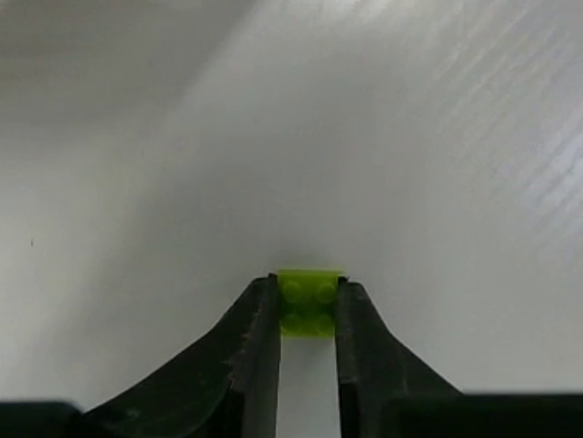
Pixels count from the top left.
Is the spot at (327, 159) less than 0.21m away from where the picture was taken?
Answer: Yes.
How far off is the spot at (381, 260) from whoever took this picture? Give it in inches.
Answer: Depth: 5.9in.
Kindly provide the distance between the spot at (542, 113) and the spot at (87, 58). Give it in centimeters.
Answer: Best guess: 10.0cm.
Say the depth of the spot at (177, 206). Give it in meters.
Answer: Depth: 0.147m.
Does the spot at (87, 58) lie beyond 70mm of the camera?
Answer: Yes.
